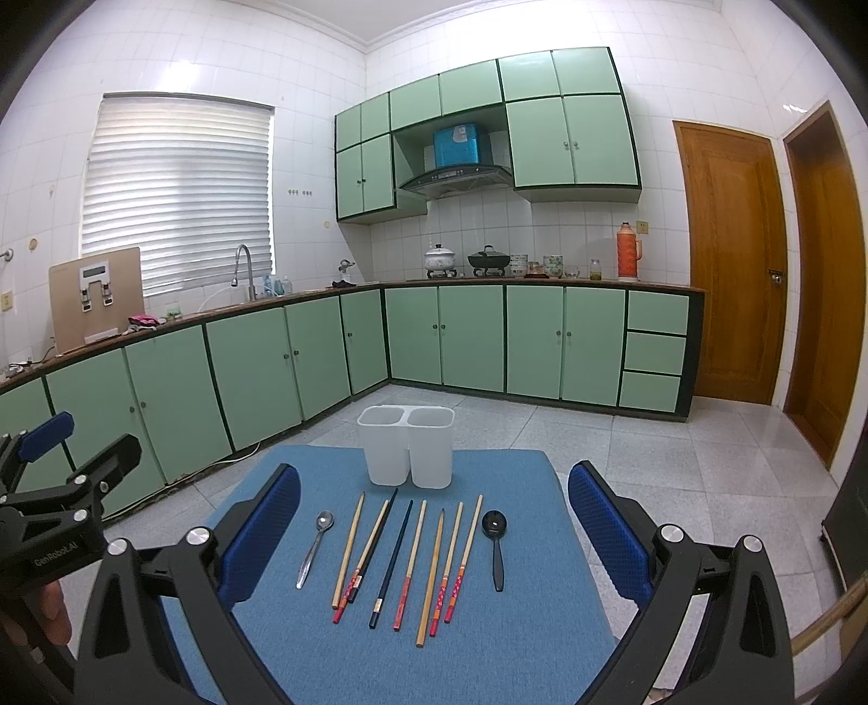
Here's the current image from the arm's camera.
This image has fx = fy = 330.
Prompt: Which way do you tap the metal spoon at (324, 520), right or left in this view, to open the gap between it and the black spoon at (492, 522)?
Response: left

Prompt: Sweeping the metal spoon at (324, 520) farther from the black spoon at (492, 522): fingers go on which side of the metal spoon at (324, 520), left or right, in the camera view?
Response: right

